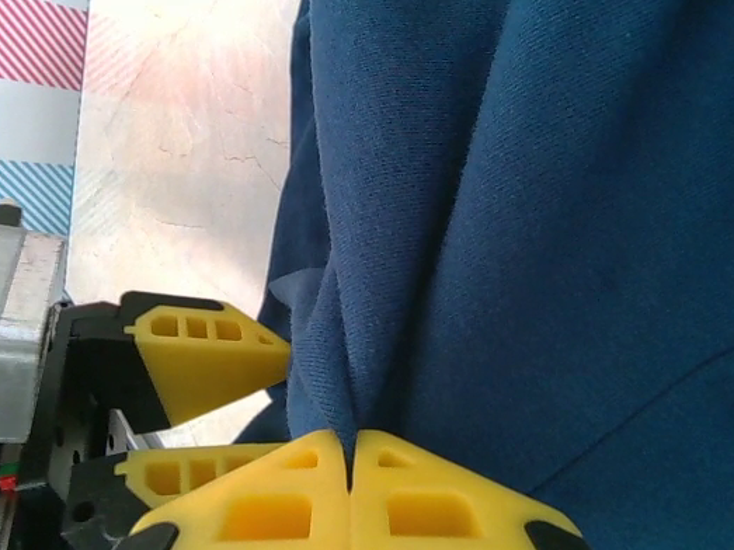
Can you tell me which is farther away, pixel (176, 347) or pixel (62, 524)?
My answer is pixel (176, 347).

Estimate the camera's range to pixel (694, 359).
I'd say 5.0 in.

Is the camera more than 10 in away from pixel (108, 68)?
yep

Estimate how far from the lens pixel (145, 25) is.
Depth: 16.6 in.

